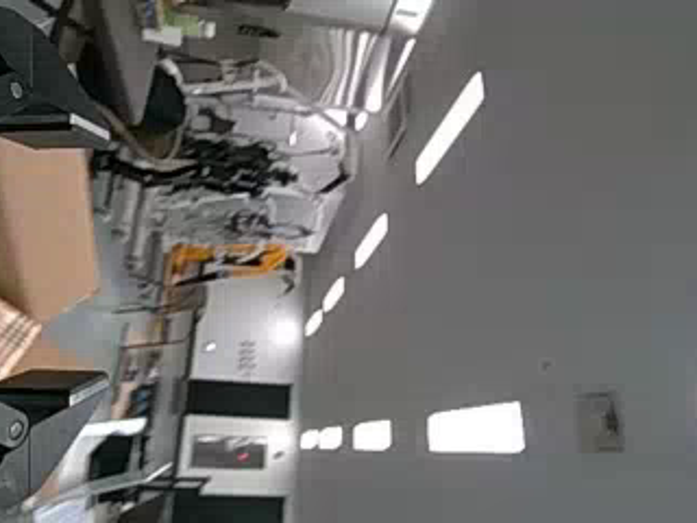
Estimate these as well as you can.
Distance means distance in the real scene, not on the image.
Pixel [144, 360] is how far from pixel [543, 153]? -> 4.42 m
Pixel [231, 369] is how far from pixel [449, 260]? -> 5.56 m
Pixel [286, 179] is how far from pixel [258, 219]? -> 1.10 m
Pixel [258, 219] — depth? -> 4.23 m
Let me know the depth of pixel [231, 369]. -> 8.25 m
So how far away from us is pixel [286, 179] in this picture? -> 3.22 m
